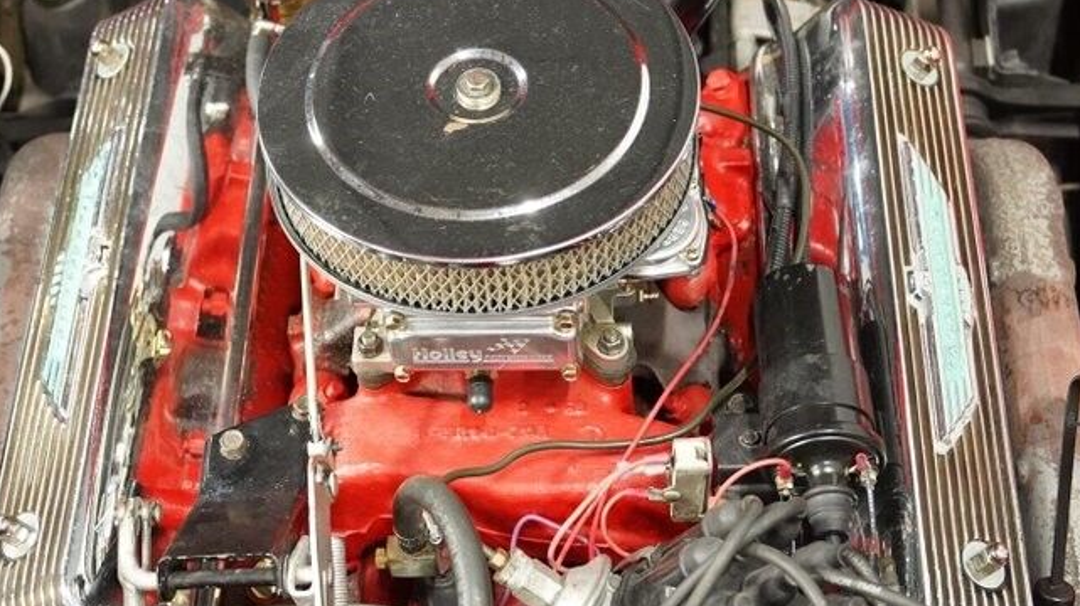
[INFO] the chrome air filter housing located at (477, 127) z-depth (feet): 3.7
[INFO] the red engine block located at (406, 430) z-depth (feet): 4.0
[INFO] pixel (887, 204) z-depth (feet): 4.3
